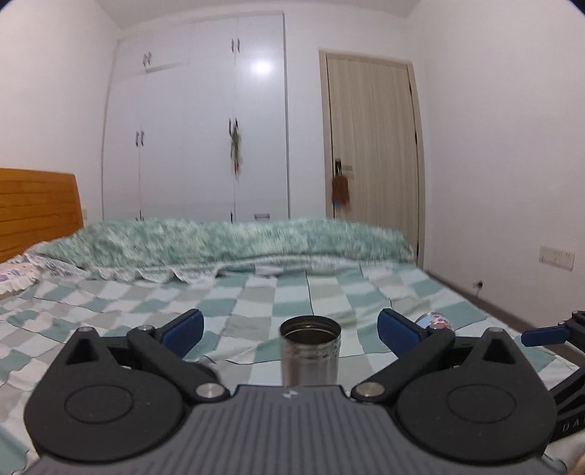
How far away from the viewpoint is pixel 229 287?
2.745 ft

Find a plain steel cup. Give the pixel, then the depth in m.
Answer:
(310, 350), 0.245 m

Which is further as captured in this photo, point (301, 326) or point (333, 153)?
point (333, 153)

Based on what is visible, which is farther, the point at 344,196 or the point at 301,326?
the point at 344,196

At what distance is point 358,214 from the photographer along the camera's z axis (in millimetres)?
2240

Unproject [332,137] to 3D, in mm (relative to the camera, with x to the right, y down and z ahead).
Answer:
(338, -882, 2131)

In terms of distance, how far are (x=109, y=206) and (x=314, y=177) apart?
6.118 feet

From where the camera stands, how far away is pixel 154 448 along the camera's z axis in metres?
0.038

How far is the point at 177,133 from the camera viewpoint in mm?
2037

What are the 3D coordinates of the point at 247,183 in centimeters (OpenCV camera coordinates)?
(-35.7, -48.2, 214.5)

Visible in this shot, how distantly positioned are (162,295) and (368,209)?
6.110ft

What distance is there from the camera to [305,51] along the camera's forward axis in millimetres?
1997

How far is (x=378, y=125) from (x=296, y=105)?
0.731 metres

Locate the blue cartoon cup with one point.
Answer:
(435, 320)

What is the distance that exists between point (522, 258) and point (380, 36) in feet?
7.641

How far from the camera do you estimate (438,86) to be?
1801 millimetres

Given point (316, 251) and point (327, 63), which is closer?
point (316, 251)

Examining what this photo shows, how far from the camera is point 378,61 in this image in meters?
2.043

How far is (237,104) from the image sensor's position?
2038 millimetres
